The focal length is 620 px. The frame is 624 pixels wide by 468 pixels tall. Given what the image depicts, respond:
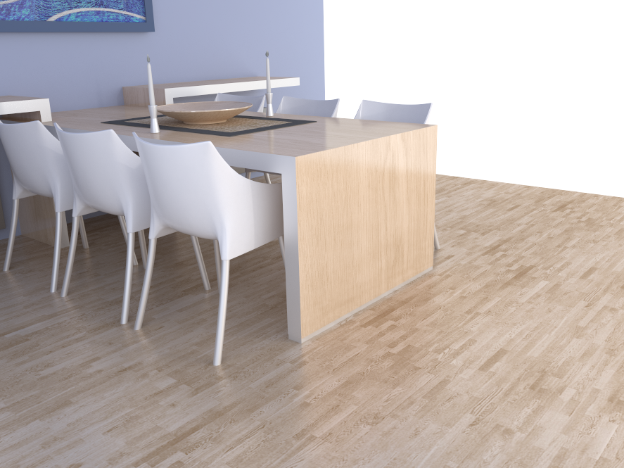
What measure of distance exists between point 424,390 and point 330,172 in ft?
2.80

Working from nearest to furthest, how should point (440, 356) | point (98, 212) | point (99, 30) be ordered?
point (440, 356), point (99, 30), point (98, 212)

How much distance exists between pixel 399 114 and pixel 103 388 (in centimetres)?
206

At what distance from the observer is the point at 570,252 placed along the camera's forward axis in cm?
330

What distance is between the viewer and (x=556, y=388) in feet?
6.67

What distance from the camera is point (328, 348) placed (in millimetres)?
2344

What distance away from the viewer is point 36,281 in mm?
3090

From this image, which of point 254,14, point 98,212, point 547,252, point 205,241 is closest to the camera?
point 547,252

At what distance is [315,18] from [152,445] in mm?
4586

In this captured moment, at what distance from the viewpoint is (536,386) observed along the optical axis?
2.05 m

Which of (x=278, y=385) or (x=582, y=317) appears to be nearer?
(x=278, y=385)

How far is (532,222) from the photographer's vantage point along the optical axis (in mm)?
3845

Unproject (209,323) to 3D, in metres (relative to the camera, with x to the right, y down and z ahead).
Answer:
(-0.42, 0.37, 2.58)

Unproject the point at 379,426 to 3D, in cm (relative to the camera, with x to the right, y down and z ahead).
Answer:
(20, 57, 186)

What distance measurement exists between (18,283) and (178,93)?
1603mm

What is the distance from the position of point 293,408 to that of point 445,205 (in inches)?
103

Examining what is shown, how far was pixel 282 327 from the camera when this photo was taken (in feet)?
8.28

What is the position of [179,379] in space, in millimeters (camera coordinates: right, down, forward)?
(-453, 499, 2153)

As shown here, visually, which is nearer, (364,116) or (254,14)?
(364,116)

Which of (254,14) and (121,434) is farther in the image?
(254,14)

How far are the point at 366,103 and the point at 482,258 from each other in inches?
41.3

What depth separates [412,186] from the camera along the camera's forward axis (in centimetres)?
282

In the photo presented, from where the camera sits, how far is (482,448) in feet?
5.73
